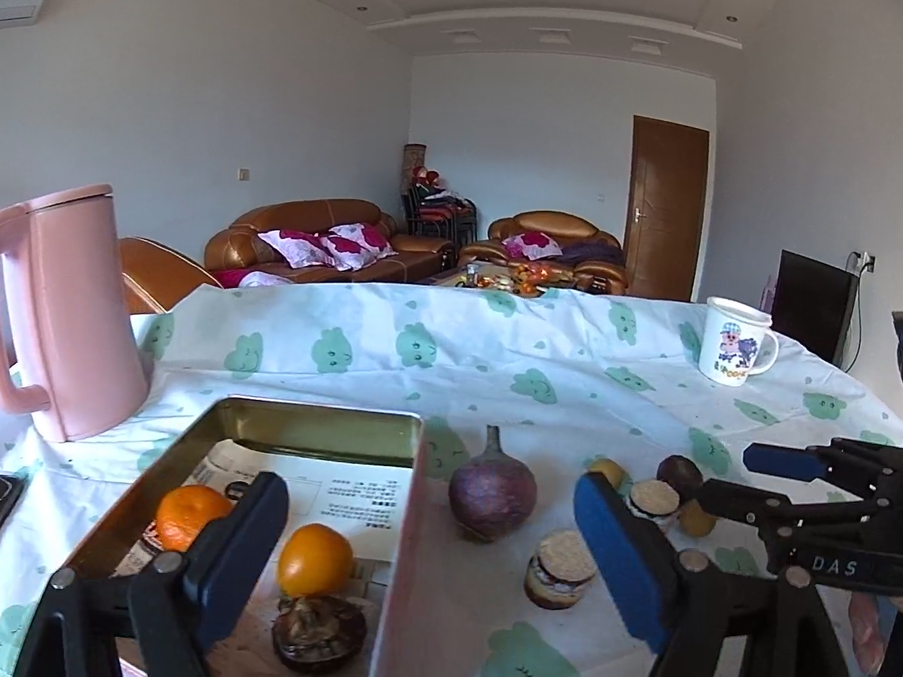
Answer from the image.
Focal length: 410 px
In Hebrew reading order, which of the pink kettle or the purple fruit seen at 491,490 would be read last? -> The pink kettle
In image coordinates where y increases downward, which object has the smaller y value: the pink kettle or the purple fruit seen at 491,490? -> The pink kettle
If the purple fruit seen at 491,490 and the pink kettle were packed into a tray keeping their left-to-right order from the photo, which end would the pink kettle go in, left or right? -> Left
